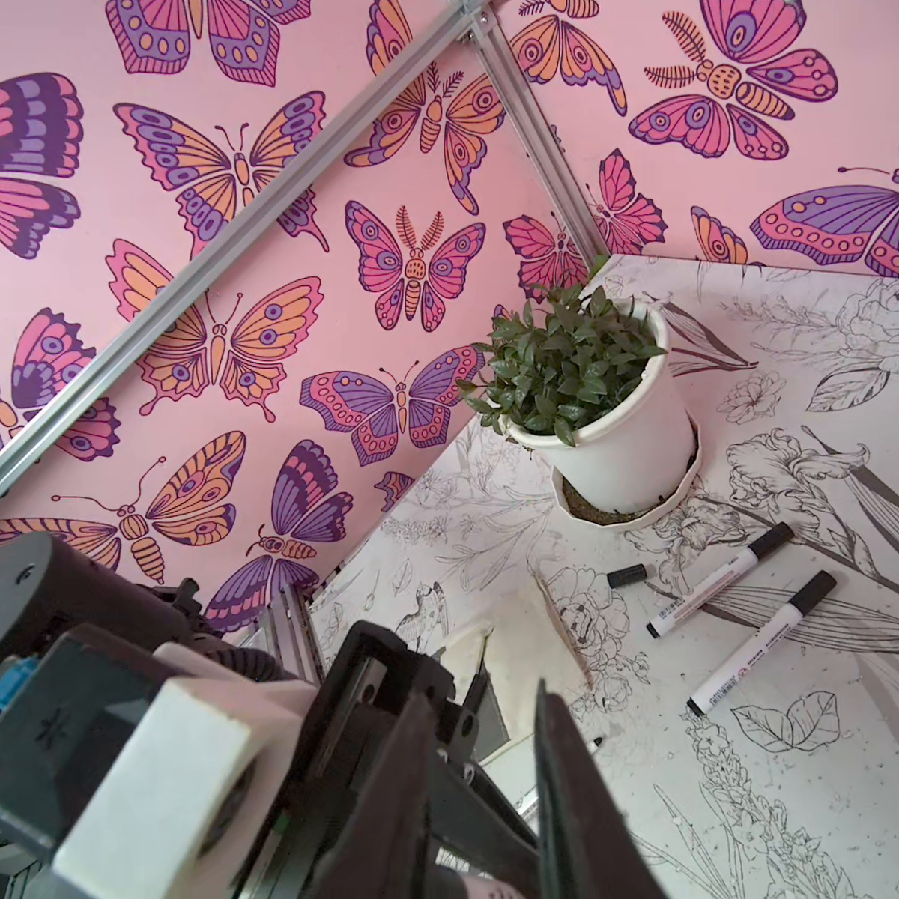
Prompt: Placing a thin print of this photo face up on a lightbox and looking down, which side would the black cap at 825,582 appear on: right or left?
A) right
B) left
Response: A)

Prompt: Which side edge of the image does the potted plant fail to be nearer to than the black cap at 825,582, right or left?
A) left
B) right
Response: B)

Prompt: Which side of the photo, top or bottom, should a crop start from so that the black cap at 825,582 disappears before the potted plant?
A) top
B) bottom
Response: B)

